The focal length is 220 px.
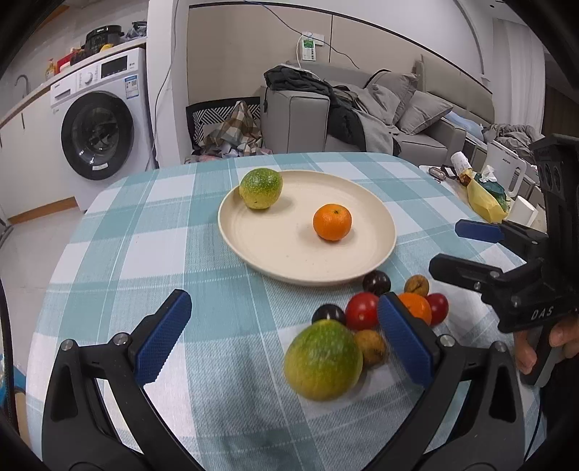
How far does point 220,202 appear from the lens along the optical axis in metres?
0.295

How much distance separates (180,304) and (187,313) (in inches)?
0.42

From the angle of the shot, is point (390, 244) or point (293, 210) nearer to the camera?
point (390, 244)

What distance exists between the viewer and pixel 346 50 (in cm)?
123.0

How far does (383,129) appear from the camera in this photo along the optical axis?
0.950 metres

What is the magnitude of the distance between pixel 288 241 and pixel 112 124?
1.275 meters

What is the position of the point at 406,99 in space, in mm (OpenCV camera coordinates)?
(775, -804, 1076)

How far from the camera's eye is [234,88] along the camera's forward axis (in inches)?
50.75

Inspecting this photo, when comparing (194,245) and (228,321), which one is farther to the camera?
(194,245)

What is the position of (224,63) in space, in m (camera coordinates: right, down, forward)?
(-0.394, -1.090, 1.154)

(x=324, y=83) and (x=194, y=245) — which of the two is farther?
(x=324, y=83)

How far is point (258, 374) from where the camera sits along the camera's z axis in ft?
0.431

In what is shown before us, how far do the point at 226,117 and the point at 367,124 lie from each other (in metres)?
0.940

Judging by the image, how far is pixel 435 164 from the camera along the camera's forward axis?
1.160m

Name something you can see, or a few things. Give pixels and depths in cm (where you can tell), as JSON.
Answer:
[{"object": "large green-yellow fruit", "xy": [323, 361], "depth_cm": 10.0}, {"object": "green citrus", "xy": [261, 188], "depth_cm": 24.7}, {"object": "cream plate", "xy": [282, 250], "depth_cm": 22.4}, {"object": "washing machine", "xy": [101, 120]}, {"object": "orange", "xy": [332, 222], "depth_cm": 21.9}, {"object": "grey sofa", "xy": [295, 121], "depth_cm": 85.3}]

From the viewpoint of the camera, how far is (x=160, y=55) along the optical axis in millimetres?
665

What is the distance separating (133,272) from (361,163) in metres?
0.438

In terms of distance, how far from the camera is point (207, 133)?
1397 mm
